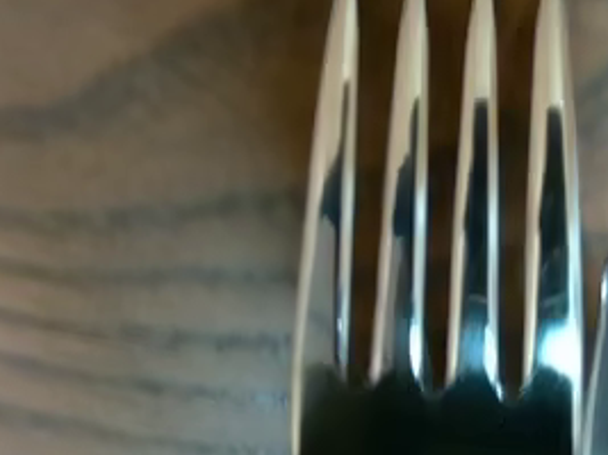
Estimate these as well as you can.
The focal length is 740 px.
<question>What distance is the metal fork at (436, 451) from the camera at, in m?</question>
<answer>about 0.070m</answer>
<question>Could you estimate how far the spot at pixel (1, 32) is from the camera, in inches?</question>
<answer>about 2.9in</answer>
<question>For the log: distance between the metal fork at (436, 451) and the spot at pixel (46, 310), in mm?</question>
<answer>about 45mm</answer>
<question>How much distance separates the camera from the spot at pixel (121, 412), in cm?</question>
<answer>about 9.2cm</answer>
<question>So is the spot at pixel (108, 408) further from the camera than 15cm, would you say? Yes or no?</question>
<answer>no</answer>
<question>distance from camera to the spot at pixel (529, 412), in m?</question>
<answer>about 0.068m</answer>
